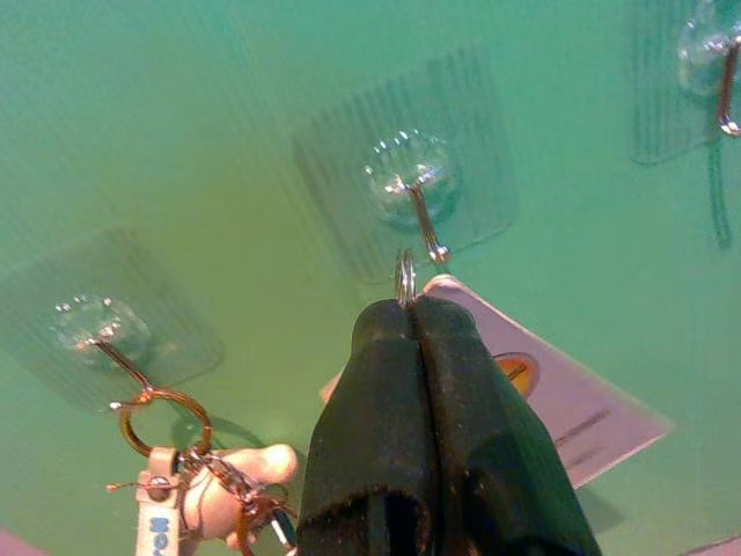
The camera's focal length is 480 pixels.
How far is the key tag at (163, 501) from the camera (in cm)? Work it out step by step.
Real span ≈ 1.5 cm
Edge pixels: (138, 501), (180, 501)
Apparent span = 180 − 138 = 42 px
Distance = focal length × real span / apparent span = 480 × 1.5 / 42 = 17.1 cm
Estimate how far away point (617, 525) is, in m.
0.262
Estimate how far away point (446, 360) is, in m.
0.073
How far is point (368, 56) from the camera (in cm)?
11.3
